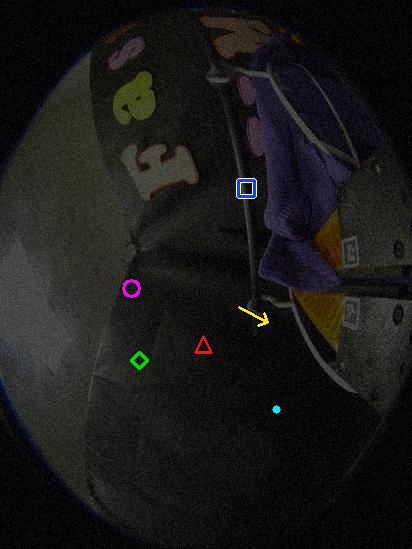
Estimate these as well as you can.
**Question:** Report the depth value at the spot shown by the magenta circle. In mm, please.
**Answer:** 741 mm

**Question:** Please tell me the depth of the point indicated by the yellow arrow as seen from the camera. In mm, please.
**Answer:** 408 mm

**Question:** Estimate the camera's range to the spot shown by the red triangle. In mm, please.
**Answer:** 435 mm

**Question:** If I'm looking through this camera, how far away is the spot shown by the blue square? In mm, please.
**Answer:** 191 mm

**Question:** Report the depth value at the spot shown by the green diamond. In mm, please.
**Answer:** 472 mm

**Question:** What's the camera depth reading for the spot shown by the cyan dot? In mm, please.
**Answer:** 267 mm

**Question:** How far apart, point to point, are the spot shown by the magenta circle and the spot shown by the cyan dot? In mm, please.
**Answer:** 740 mm

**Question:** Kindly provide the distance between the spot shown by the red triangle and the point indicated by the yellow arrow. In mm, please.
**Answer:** 191 mm

